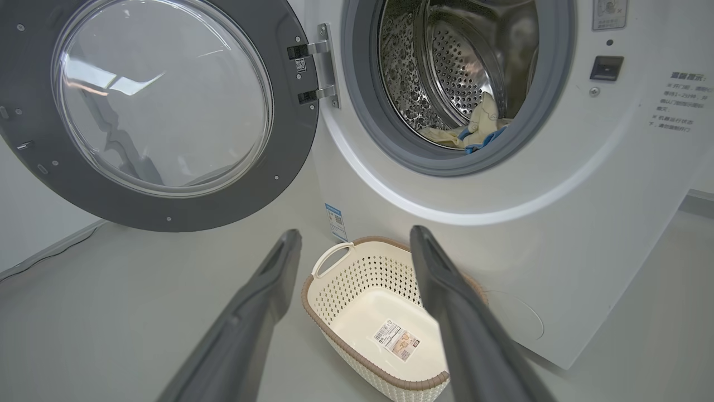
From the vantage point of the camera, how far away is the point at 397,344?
51.6 cm

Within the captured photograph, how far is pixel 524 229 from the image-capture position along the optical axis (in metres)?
0.357

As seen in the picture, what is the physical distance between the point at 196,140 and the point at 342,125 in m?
0.256

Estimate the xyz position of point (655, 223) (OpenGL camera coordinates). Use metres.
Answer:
(0.290, -0.023, -0.252)

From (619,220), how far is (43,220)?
153.6cm

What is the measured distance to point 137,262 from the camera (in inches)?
33.43

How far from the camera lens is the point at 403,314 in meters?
0.569

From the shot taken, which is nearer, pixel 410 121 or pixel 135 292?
pixel 410 121

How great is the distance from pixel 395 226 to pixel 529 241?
0.243m

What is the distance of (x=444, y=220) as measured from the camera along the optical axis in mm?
454

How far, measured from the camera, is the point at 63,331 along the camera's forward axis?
0.658 metres

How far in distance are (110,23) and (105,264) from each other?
0.859 metres

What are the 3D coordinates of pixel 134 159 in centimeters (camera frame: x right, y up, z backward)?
(-32.1, 5.9, -39.8)

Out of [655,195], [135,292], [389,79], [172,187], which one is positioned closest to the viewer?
[655,195]

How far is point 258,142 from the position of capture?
474 millimetres

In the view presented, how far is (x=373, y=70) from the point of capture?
18.90 inches

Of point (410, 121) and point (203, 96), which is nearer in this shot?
point (203, 96)

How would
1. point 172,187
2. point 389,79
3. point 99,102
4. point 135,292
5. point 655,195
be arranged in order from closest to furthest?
point 655,195, point 99,102, point 172,187, point 389,79, point 135,292

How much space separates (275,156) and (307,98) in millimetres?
119

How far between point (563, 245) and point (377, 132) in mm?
317

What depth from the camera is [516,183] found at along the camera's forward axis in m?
0.353

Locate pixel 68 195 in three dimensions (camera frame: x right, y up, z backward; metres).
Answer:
(-0.416, 0.006, -0.388)

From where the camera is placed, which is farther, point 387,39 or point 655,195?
point 387,39
